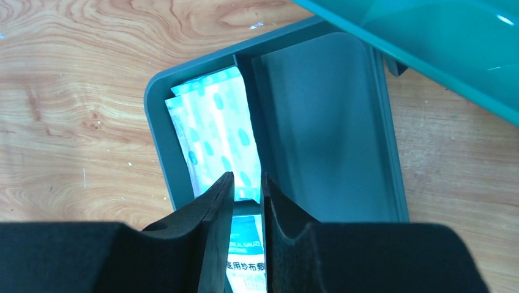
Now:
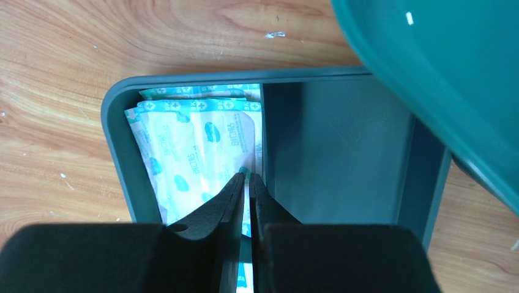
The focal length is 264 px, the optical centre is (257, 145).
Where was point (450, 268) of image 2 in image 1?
[469, 217]
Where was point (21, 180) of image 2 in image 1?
[105, 172]
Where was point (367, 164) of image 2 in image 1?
[347, 112]
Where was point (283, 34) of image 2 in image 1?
[262, 23]
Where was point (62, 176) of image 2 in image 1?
[129, 164]
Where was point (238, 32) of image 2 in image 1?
[233, 30]
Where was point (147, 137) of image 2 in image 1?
[180, 118]
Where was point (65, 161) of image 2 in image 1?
[131, 151]
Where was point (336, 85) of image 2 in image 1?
[305, 50]
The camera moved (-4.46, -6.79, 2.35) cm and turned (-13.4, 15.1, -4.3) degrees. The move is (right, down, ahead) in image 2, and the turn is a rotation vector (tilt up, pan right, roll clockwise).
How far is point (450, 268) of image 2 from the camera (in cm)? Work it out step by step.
Match in image 1: (469, 217)
Lens distortion: small
With the camera's turn undone = (469, 217) rotated by (13.4, -15.1, 4.3) degrees = (365, 158)
Shift in y = 158 − 268 = -110 px
Pixels from centre = 158 − 145 = 13 px
Depth = (focal length × move down − pixels from centre × move ahead) ÷ shift = (264 × (-6.79) − 13 × 2.35) ÷ (-110) = (-1792.56 − 30.55) ÷ (-110) = -1823.11 ÷ (-110) = 16.6 cm
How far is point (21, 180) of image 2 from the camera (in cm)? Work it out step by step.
Match in image 1: (105, 172)
Lens distortion: small
With the camera's turn undone = (105, 172) rotated by (13.4, -15.1, 4.3) degrees = (-9, 91)
Shift in y = 91 − 180 = -89 px
Pixels from centre = 91 − 145 = -54 px
Depth = (focal length × move down − pixels from centre × move ahead) ÷ shift = (264 × (-6.79) − (-54) × 2.35) ÷ (-89) = (-1792.56 − (-126.9)) ÷ (-89) = -1665.66 ÷ (-89) = 18.7 cm
